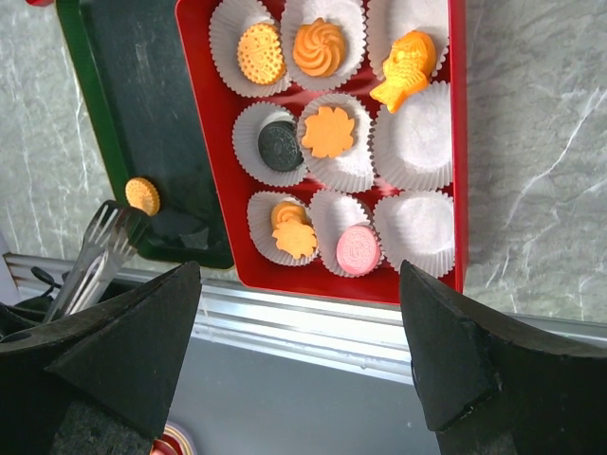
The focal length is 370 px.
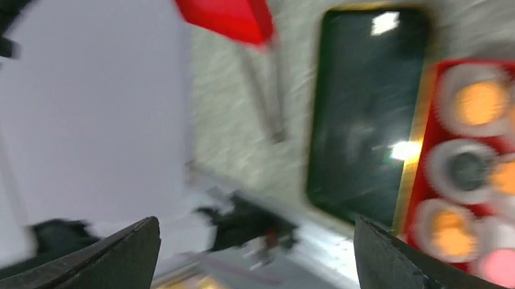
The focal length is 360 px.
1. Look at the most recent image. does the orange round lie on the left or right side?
right
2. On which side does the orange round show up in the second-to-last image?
left
